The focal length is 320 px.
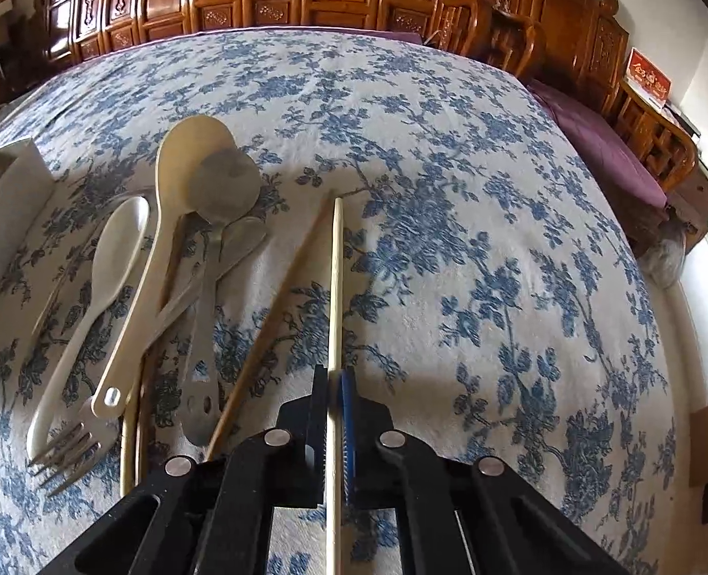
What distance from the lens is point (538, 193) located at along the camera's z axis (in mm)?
221

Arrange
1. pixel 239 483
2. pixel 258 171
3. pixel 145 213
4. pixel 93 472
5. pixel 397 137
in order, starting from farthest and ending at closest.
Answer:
1. pixel 397 137
2. pixel 258 171
3. pixel 145 213
4. pixel 93 472
5. pixel 239 483

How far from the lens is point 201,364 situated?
12.1 cm

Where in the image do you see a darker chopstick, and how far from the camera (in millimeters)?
(268, 329), 135 millimeters

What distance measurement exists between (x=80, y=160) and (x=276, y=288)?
0.243 m

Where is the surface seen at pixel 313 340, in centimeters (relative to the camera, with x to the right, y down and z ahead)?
(-1.7, 2.3, 13.5)

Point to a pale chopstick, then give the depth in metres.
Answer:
[336, 286], 0.146 metres

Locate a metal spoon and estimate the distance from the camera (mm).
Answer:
(213, 261), 149 mm

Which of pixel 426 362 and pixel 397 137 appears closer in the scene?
pixel 426 362

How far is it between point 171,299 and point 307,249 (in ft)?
0.240

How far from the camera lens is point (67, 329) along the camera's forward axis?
116 mm

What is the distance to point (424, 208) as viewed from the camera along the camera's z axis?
0.188 metres

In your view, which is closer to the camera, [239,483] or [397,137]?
[239,483]

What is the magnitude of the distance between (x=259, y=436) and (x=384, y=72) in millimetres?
385

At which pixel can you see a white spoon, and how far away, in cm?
(105, 271), 13.2 cm

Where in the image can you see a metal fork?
[64,456]

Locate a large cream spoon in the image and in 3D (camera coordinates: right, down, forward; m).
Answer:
(167, 240), at (-0.090, -0.024, 0.133)

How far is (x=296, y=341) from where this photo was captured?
0.439 feet

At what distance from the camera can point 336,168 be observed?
0.648ft

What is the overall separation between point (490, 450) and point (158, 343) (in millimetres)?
157

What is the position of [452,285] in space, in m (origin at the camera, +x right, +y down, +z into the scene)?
(0.051, -0.001, 0.160)

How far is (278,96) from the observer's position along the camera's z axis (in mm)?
250

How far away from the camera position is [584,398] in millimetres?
134
